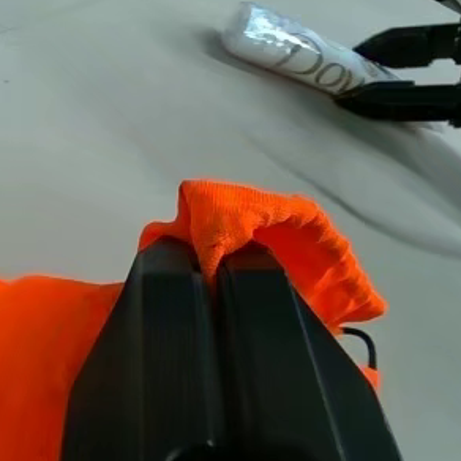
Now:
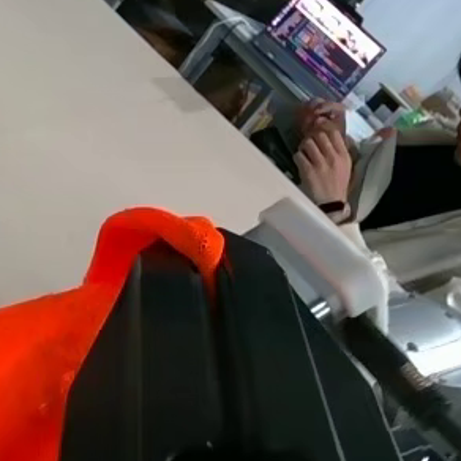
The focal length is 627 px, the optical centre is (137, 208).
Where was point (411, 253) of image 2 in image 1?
out of view
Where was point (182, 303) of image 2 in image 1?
on the gripper
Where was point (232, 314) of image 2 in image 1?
on the gripper
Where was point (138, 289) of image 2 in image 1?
on the gripper
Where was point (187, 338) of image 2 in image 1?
on the gripper
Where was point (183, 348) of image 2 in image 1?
on the gripper
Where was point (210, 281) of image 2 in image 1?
on the gripper
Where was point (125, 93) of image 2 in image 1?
out of view
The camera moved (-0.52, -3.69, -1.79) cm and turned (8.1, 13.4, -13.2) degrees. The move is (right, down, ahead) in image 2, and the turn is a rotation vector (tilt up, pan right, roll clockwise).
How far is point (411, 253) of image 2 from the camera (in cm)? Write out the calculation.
In image 1: out of view, so can't triangulate
Depth by eye: about 91.9 cm
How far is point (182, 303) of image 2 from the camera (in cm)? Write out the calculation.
In image 1: it moves with the camera, so can't triangulate
Depth by eye: about 7.2 cm
